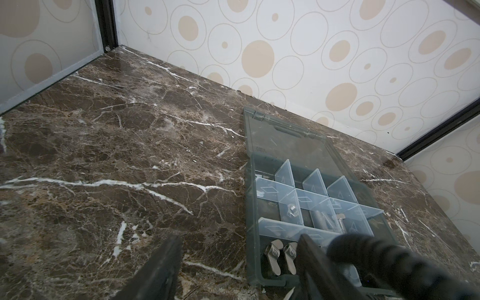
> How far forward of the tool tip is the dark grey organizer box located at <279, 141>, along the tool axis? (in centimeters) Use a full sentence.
Ignoring sideways offset, the dark grey organizer box located at <279, 141> is ahead of the fingertips along the gripper's axis by 37.0cm.
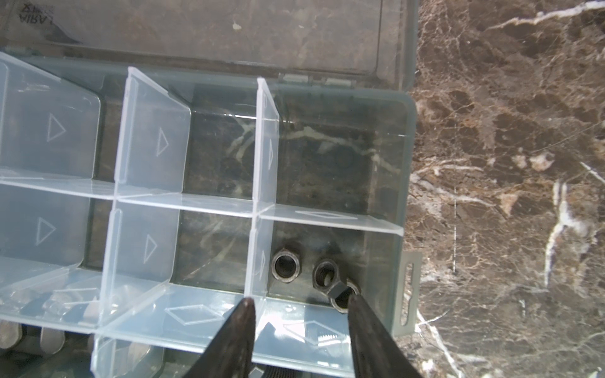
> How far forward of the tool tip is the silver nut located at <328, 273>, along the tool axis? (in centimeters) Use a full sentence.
Ignoring sideways offset, the silver nut located at <328, 273> is ahead of the fingertips along the gripper's axis by 5.1cm.
